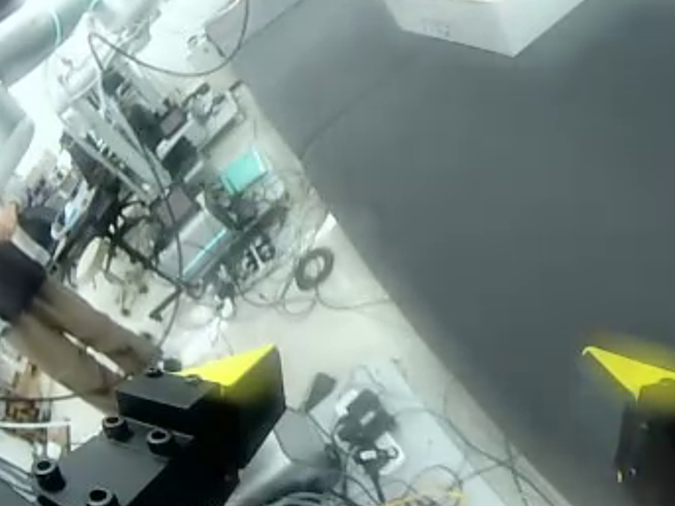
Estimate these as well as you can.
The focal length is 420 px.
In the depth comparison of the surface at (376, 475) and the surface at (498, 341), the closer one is the surface at (498, 341).
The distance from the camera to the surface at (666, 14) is 0.406 m.
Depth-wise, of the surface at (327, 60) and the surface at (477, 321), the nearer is the surface at (477, 321).
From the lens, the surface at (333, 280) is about 1.682 m away.
